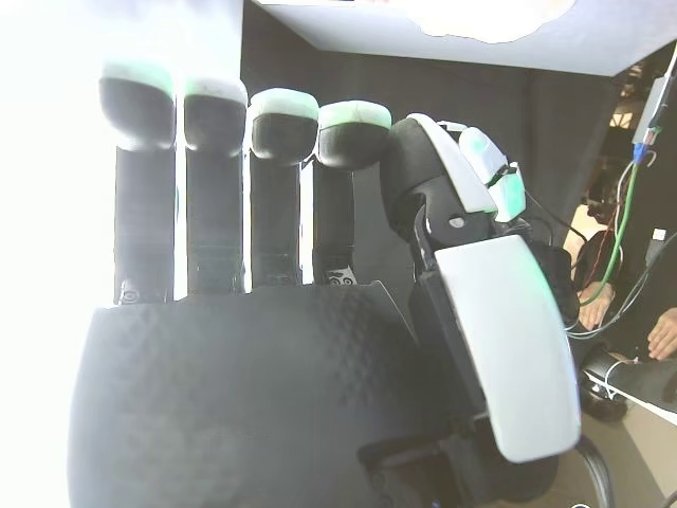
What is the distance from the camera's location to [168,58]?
48.7 cm
